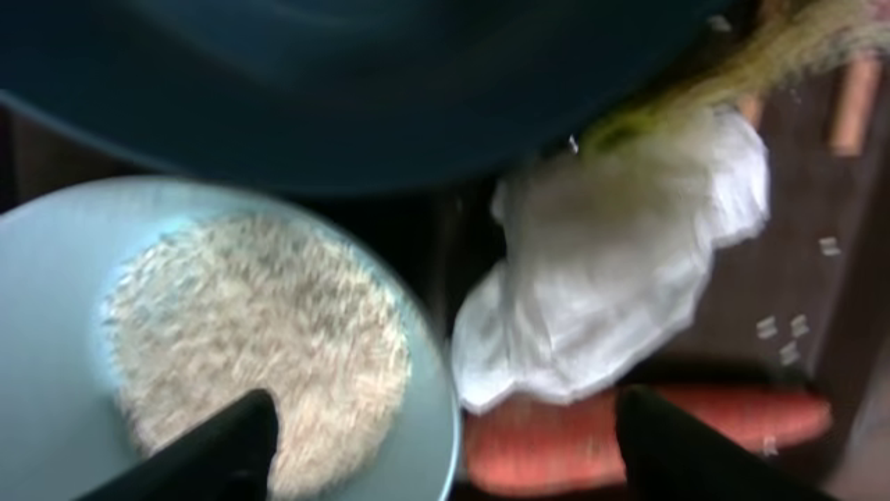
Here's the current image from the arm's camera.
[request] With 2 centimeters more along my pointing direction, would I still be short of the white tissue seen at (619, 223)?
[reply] yes
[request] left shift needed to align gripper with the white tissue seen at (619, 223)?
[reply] no
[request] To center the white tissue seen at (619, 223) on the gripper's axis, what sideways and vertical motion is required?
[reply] right: 4.8 centimeters, up: 2.5 centimeters
